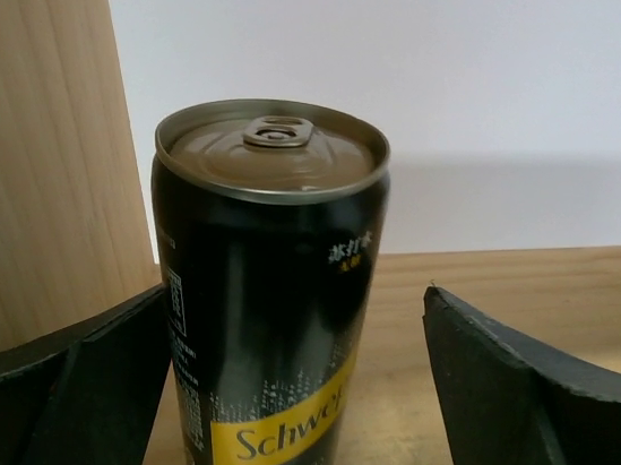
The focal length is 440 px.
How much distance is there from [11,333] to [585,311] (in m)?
0.304

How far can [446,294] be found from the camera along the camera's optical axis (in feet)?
0.435

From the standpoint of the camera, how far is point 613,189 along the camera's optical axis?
0.316 meters

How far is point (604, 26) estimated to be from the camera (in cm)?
24.8

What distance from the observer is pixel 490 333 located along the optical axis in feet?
0.325

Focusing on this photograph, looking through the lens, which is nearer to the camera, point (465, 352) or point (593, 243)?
point (465, 352)

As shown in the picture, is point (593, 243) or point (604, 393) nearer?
point (604, 393)

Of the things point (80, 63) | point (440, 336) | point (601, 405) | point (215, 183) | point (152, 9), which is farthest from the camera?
point (152, 9)

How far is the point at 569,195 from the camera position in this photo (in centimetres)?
31.4

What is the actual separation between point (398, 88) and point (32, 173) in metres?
0.196

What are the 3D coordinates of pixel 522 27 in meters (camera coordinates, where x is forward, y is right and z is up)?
(0.243, 0.117, 0.113)

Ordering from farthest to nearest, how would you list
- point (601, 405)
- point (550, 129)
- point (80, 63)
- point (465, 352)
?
point (550, 129) > point (80, 63) > point (465, 352) > point (601, 405)

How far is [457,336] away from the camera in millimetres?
113

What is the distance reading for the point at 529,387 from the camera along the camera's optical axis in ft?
0.246

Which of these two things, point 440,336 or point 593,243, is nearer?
point 440,336

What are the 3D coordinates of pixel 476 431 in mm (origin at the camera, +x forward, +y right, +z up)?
(99, 38, -46)

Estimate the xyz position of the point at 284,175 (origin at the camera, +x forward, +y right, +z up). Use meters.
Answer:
(0.087, -0.005, 0.011)

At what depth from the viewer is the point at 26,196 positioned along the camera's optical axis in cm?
12.0

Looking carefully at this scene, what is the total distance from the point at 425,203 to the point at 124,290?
19.7cm

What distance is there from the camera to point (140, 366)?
117 millimetres

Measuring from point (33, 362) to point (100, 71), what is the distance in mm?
153

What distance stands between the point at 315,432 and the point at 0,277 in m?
0.091

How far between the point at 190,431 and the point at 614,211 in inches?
13.36
